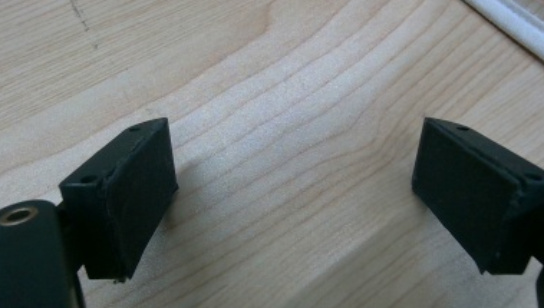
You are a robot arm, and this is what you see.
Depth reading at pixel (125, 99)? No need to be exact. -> approximately 115 mm
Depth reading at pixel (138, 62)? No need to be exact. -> approximately 122 mm
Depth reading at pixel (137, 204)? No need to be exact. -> approximately 74 mm
